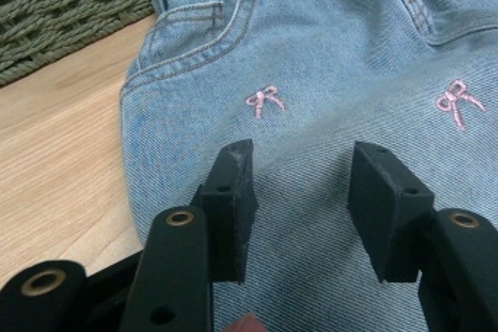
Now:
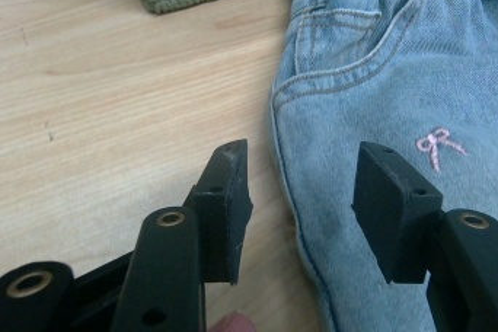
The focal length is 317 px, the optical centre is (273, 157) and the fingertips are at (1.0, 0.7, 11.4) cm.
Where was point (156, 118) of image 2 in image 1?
out of view
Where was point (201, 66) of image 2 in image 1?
[41, 130]
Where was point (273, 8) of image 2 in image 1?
[112, 56]
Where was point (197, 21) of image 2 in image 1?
[38, 85]
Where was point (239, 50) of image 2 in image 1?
[78, 105]
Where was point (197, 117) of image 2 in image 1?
[35, 182]
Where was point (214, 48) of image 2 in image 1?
[54, 110]
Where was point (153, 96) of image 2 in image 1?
out of view
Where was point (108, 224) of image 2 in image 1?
out of view
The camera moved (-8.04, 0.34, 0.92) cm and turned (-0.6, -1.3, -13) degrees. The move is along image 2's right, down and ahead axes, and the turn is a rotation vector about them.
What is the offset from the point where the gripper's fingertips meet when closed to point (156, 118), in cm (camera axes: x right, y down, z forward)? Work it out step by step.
Match in image 1: out of view, so can't triangulate
Estimated depth ≈ 15.2 cm
Right of the camera = (x − centre x) × depth / focal length = (156 − 273) × 15.2 / 317 = -5.6 cm
Down from the camera = (y − centre y) × depth / focal length = (118 − 157) × 15.2 / 317 = -1.9 cm
Offset = (right, down, depth) − fingertips = (-5.6, -1.9, 15.2) − (1.0, 0.7, 11.4) = (-6.6, -2.6, 3.8) cm
Between the fingers? no
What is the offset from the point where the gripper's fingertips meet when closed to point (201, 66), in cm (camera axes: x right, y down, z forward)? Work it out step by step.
Match in image 1: (41, 130)
Lens distortion: small
Corrected for the turn = (41, 130) rotated by (0.6, 1.3, 13) degrees = (64, 77)
Shift in x = 64 − 201 = -137 px
Pixels from centre = 64 − 273 = -209 px
Depth = (focal length × move right − pixels from centre × move ahead) / shift = (317 × (-8.04) − (-209) × 0.92) / (-137) = (-2548.68 − (-192.28)) / (-137) = -2356.4 / (-137) = 17.2 cm
Right of the camera = (x − centre x) × depth / focal length = (201 − 273) × 17.2 / 317 = -3.9 cm
Down from the camera = (y − centre y) × depth / focal length = (66 − 157) × 17.2 / 317 = -4.9 cm
Offset = (right, down, depth) − fingertips = (-3.9, -4.9, 17.2) − (1.0, 0.7, 11.4) = (-4.9, -5.6, 5.8) cm
Between the fingers? no
